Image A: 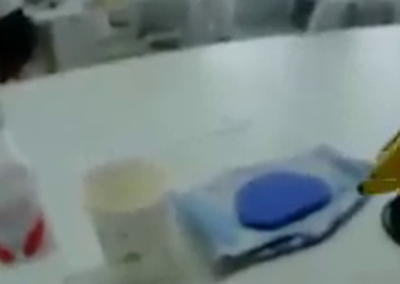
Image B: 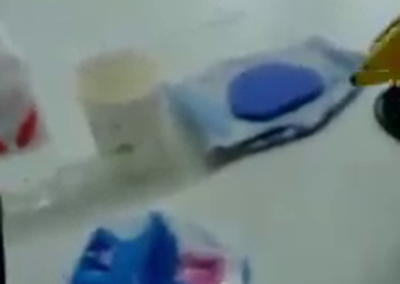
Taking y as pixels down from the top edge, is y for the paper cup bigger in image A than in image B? yes
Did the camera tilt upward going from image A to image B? no
